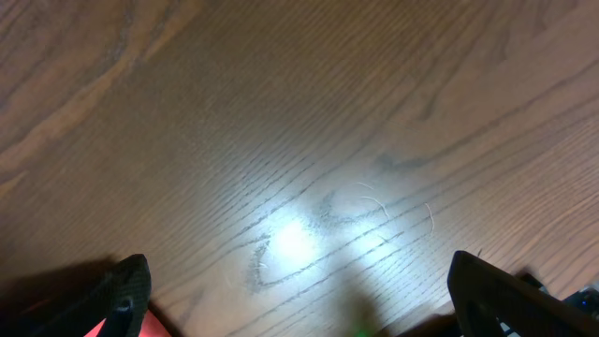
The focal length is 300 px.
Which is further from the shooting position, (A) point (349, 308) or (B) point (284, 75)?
(A) point (349, 308)

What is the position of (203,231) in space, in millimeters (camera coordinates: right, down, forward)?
(-86, 59, 279)

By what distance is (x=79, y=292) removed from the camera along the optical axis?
0.068 metres

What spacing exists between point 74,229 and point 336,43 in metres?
0.280

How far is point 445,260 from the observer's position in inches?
11.94

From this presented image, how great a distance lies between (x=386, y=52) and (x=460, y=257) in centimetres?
19.3

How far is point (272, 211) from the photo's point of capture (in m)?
0.277

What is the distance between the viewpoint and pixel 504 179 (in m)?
0.280

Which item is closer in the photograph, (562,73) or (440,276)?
(562,73)

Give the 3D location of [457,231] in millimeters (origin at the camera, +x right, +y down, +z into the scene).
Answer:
(156, 63, 294)

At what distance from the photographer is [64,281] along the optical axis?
0.287 m

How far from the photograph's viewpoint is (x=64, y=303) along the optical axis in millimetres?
64

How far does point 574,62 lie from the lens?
0.251 metres

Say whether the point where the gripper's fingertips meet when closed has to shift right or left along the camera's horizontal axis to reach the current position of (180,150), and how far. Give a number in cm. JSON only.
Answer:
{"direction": "left", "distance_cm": 9.8}

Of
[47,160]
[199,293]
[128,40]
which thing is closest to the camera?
[128,40]

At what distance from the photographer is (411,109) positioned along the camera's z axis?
256mm

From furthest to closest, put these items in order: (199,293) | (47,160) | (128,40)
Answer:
(199,293), (47,160), (128,40)

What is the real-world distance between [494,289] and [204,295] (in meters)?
0.282

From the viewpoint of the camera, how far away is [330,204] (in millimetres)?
278

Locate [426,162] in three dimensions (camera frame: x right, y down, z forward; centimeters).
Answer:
(11.6, -0.4, 27.1)

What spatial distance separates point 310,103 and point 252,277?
0.176 metres

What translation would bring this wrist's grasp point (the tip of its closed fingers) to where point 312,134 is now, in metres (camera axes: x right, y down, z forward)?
(0.013, -0.063, 0.163)

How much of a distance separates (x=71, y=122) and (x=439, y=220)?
334 millimetres

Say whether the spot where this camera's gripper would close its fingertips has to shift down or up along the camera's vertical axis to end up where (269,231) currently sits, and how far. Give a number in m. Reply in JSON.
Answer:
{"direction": "down", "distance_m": 0.025}

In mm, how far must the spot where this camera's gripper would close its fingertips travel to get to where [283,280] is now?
219

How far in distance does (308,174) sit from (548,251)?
0.861 feet

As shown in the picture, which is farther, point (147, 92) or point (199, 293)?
point (199, 293)
